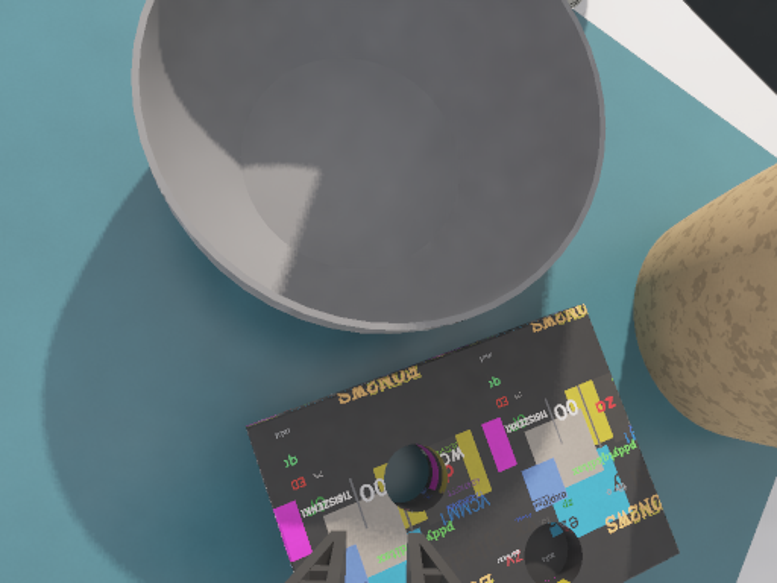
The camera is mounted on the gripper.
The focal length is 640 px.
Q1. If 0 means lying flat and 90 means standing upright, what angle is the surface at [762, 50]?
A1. Approx. 90°

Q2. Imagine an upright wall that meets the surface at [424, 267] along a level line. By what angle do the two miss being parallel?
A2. Approx. 49°

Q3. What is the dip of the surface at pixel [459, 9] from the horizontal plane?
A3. Approx. 62°

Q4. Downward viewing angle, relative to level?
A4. Approx. 73°

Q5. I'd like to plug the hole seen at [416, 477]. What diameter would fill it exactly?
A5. Approx. 17 millimeters

